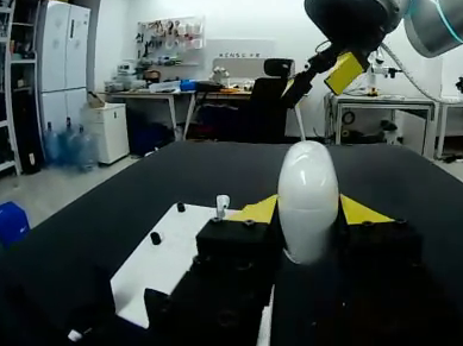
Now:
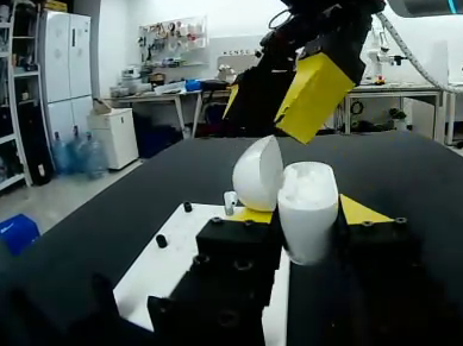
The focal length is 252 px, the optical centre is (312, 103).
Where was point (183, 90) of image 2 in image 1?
[178, 90]
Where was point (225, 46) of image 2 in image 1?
[221, 49]
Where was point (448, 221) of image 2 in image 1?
[427, 234]
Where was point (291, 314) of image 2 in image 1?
[276, 309]
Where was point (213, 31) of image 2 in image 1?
[210, 32]
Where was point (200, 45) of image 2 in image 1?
[197, 46]
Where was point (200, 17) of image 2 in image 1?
[199, 17]
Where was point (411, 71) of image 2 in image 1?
[404, 84]
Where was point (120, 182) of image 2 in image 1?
[116, 178]
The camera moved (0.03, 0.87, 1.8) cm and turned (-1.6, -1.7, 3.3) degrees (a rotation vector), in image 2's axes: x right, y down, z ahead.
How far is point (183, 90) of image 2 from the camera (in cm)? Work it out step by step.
In image 1: (178, 90)
Lens distortion: too large to triangulate
Estimated depth ~ 255.5 cm
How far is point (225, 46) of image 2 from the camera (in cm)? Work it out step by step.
In image 1: (221, 49)
Lens distortion: too large to triangulate
Estimated depth ~ 298.3 cm
